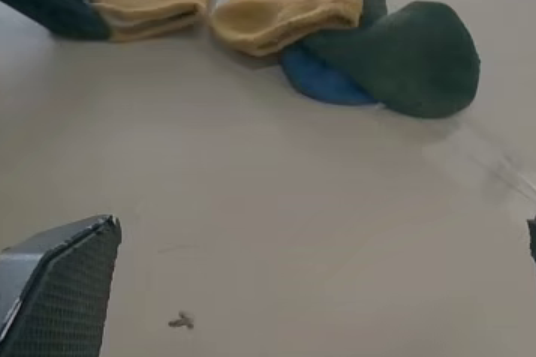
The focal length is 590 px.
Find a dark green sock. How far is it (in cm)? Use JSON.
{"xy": [413, 59], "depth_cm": 36.0}
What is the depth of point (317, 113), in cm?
34.6
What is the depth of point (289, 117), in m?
0.334
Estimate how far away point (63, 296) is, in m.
0.077
